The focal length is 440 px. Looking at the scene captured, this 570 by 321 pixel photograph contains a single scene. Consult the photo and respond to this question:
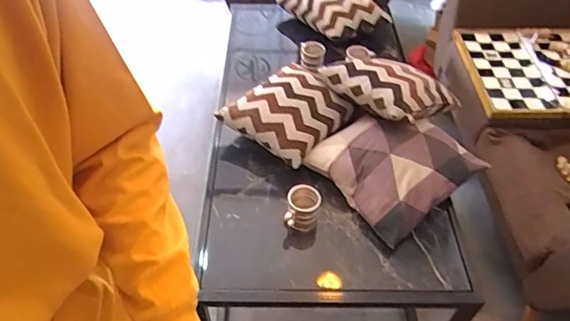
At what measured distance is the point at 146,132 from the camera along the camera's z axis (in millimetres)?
436

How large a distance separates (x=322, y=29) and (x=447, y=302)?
3.320 ft

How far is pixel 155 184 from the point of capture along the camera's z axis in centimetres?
43.9

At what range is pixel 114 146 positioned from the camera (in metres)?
0.403

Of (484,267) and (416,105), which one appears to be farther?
(484,267)

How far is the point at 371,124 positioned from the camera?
119.7cm

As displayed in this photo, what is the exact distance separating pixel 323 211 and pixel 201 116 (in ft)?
4.827

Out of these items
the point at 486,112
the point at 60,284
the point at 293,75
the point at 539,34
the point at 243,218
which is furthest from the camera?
the point at 539,34

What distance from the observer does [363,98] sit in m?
1.185

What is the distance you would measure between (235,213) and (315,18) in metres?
0.847

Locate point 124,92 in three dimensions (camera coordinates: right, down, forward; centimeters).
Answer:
(-13.8, -5.8, 38.0)

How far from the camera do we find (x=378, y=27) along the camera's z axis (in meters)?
1.619

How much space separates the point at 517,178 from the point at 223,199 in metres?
0.973

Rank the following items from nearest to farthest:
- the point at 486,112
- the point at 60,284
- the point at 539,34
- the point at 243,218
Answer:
the point at 60,284 → the point at 243,218 → the point at 486,112 → the point at 539,34

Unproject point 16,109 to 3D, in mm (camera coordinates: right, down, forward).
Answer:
(-159, -30, 260)

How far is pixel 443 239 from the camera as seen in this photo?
1071 millimetres

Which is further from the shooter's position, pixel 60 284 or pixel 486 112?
pixel 486 112

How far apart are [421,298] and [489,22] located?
4.986ft

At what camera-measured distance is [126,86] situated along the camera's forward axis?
14.84 inches

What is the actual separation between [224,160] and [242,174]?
0.073m

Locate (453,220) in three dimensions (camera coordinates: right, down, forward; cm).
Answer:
(41.9, 14.8, 109.2)

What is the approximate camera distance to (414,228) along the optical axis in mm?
1090

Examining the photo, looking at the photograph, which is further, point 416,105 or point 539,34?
point 539,34
